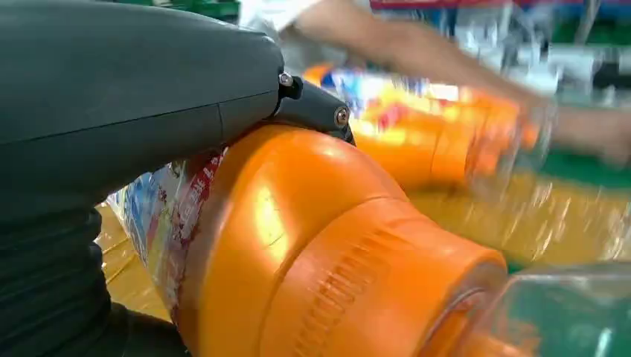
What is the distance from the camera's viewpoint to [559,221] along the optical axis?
21.8 centimetres

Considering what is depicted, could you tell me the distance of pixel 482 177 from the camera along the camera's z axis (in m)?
0.260

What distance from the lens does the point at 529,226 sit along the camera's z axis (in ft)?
0.713

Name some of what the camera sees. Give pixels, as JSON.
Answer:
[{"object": "clear cap", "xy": [565, 312]}]

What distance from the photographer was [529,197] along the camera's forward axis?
24.2cm

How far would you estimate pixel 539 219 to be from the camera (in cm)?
22.2

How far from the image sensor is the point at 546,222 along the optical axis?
0.219 meters
